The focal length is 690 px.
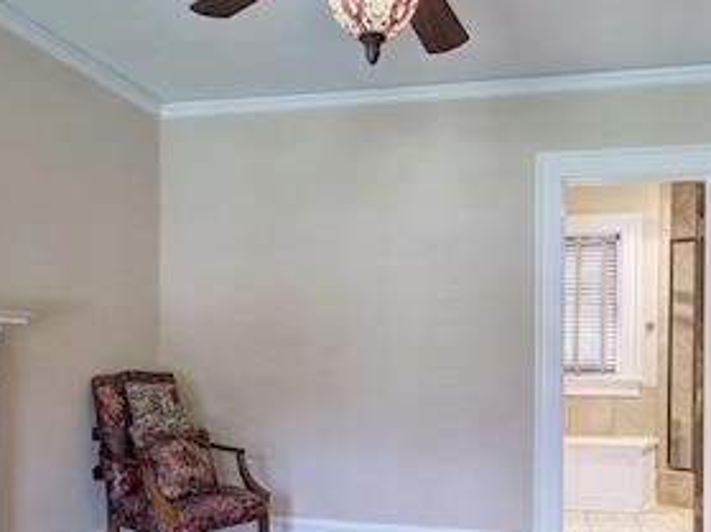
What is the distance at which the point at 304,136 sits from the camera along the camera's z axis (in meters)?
4.18

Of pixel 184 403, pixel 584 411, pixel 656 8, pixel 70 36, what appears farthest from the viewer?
pixel 584 411

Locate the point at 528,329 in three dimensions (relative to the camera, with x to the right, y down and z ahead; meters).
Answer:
(0.94, 0.36, 3.66)

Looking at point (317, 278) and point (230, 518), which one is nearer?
point (230, 518)

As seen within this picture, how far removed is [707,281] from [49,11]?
3.38 m

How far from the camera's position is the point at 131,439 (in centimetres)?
351

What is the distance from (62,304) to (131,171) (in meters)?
0.96

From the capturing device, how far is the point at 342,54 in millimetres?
3618

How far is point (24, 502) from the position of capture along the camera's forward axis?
3.21 m

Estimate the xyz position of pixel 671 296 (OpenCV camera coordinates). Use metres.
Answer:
(2.50, 0.26, 5.31)

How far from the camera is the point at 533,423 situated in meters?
3.58

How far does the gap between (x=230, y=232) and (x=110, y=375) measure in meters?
1.11

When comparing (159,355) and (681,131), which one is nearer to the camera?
(681,131)

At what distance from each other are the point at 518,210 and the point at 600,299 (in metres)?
2.20

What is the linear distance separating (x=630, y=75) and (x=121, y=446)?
324 cm

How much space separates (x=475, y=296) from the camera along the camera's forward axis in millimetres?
3781

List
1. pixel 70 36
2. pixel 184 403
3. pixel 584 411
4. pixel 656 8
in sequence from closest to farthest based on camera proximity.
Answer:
pixel 656 8
pixel 70 36
pixel 184 403
pixel 584 411

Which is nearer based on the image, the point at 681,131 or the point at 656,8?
the point at 656,8

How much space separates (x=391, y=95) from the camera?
13.2ft

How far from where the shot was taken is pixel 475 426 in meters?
3.69

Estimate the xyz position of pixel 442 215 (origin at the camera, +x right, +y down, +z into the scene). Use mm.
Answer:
(496, -262, 3885)

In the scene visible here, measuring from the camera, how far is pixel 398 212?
13.0ft

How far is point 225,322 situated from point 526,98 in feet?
7.03
